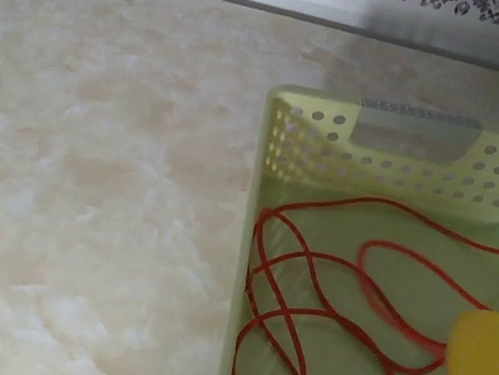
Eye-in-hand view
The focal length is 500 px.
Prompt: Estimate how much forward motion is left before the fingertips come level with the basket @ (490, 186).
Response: 23.7 cm

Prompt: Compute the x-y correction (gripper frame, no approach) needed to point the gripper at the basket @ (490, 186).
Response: right 20.8 cm, down 10.3 cm

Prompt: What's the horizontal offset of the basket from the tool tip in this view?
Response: right 20.8 cm

